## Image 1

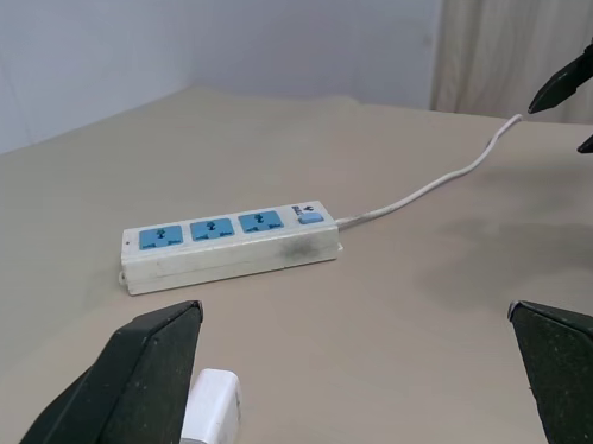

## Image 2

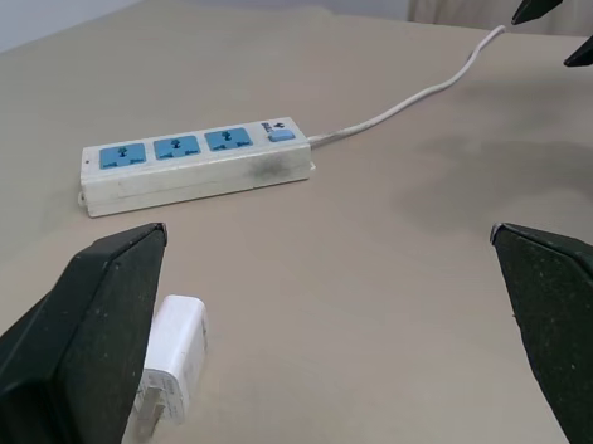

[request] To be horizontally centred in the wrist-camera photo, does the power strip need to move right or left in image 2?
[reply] right
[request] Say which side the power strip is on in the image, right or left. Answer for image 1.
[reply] left
